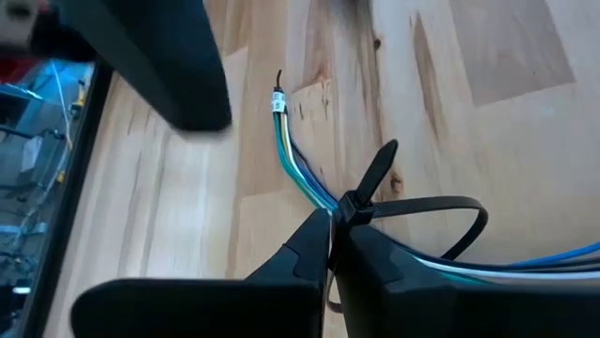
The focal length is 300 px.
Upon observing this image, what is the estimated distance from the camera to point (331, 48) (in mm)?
245

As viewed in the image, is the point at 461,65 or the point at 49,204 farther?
the point at 49,204

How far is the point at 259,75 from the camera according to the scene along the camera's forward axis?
0.286 meters

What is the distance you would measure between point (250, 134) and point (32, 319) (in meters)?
0.370

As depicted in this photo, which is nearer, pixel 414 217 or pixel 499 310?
pixel 499 310

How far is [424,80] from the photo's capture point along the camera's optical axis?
0.629ft

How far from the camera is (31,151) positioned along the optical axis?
9.804 feet

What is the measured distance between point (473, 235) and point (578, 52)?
0.105 metres

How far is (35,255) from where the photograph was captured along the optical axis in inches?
92.12

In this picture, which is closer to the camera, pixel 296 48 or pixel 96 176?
pixel 296 48

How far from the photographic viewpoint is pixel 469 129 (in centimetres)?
16.8

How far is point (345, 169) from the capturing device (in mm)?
205

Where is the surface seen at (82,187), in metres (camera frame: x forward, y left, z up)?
(0.438, 0.321, -0.022)

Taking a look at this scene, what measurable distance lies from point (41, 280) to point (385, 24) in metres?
0.491

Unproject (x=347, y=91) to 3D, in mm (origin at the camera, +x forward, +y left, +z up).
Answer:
(223, -33, 59)

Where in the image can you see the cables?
(298, 174)

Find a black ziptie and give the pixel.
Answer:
[441, 203]

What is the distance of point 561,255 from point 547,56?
0.101 meters

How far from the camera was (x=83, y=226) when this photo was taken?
398 mm
